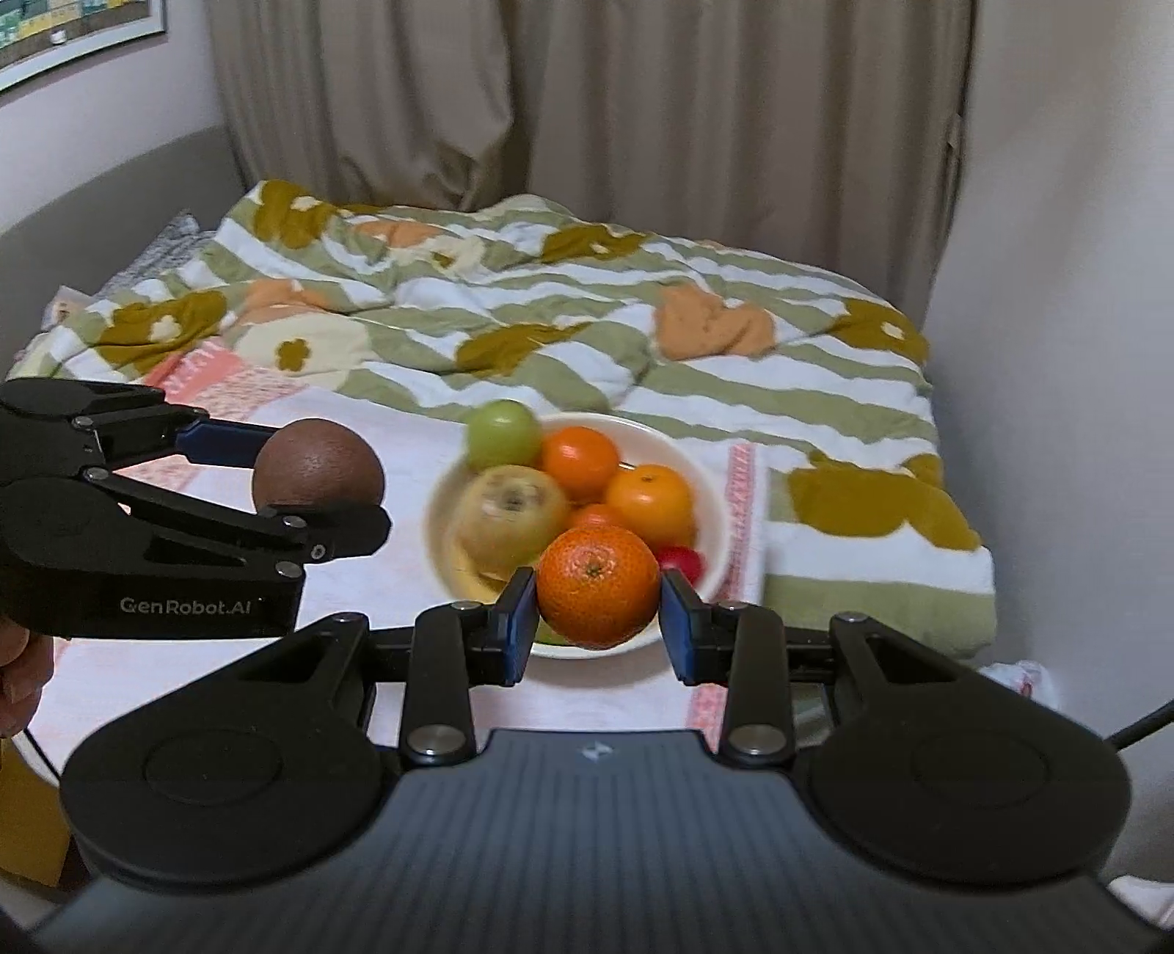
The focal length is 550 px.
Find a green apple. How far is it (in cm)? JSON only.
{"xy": [505, 435], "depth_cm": 35.5}
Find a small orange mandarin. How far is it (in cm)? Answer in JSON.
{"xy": [599, 585], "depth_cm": 12.9}
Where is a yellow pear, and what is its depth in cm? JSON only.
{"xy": [511, 519], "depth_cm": 30.8}
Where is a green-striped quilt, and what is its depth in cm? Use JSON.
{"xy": [551, 316], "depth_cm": 94.3}
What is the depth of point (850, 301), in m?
1.01
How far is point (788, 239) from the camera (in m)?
1.31
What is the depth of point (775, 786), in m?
0.05
